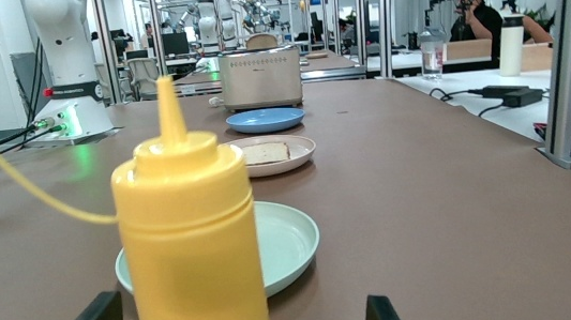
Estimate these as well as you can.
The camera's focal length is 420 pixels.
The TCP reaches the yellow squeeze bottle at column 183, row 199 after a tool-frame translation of 2.6 centimetres to the left, 4.1 centimetres up and 0.6 centimetres forward.
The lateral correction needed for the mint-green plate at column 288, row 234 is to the right.
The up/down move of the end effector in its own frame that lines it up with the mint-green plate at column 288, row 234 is 5.9 centimetres down.
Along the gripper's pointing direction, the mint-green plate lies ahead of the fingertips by 27.3 centimetres.
